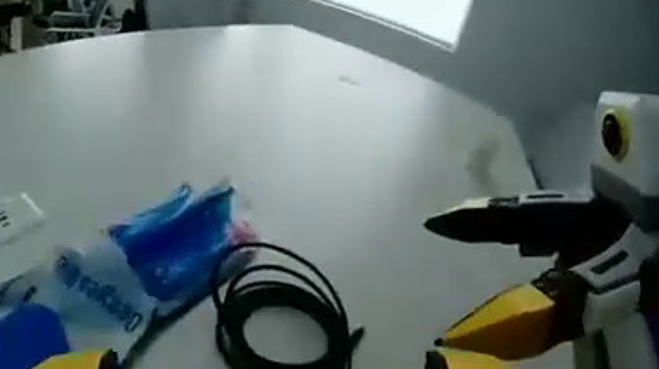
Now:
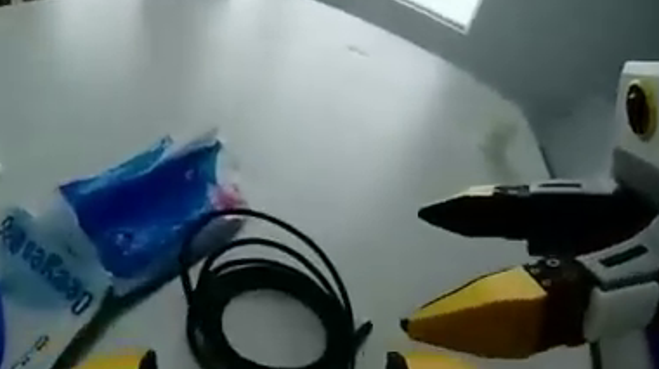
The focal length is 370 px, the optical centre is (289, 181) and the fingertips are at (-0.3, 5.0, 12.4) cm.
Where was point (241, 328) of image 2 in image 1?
[260, 335]
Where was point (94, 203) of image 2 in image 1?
[136, 243]
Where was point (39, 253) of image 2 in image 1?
[94, 285]
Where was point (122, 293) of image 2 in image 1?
[165, 313]
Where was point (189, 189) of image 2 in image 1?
[209, 227]
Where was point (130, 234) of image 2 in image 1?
[167, 266]
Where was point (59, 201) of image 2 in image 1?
[109, 244]
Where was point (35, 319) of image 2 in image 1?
[94, 338]
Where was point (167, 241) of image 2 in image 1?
[198, 270]
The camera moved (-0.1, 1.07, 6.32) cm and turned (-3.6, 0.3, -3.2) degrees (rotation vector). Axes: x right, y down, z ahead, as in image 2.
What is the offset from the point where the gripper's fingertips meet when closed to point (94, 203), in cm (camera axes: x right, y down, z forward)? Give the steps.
Same point in image 1: (136, 243)
Lens distortion: too large to triangulate
Depth ≈ 21.1 cm
Right of the camera ≈ -12.4 cm
Down from the camera ≈ 1.4 cm
Offset = (right, down, depth) - fingertips = (-12.4, 1.4, 21.1) - (-0.3, 5.0, 12.4) = (-12.1, -3.6, 8.7) cm
Is that point where the fingertips would close? no
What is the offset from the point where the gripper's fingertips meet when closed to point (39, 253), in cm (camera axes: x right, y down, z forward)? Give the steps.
Same point in image 1: (94, 285)
Lens distortion: too large to triangulate
Depth ≈ 18.9 cm
Right of the camera ≈ -15.6 cm
Down from the camera ≈ 4.5 cm
Offset = (right, down, depth) - fingertips = (-15.6, 4.5, 18.9) - (-0.3, 5.0, 12.4) = (-15.3, -0.5, 6.5) cm
Is that point where the fingertips would close? no
